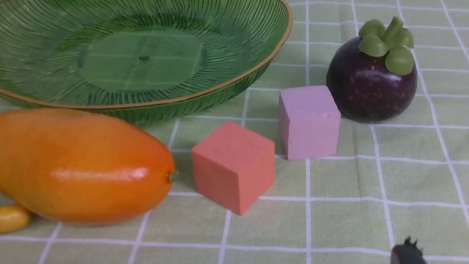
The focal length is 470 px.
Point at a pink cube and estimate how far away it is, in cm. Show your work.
Location: (309, 114)
Opposite edges: (307, 86), (312, 158)
Apparent size = √((312 − 307)² + (158 − 86)²) = 72 px
Actual size ≈ 4.8 cm
Distance from the camera = focal length × actual size / apparent size = 470 × 4.8 / 72 = 31.3 cm
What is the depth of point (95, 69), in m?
0.391
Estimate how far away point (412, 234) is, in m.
0.269
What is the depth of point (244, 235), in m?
0.267
